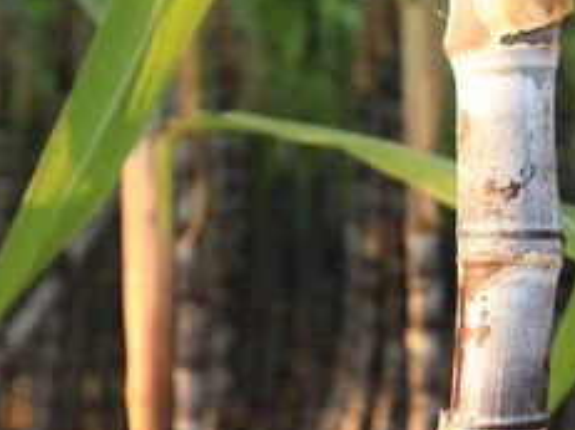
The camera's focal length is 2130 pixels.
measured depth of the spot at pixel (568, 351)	42 inches
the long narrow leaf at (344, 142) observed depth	45 inches
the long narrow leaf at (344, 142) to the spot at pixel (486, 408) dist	10 inches
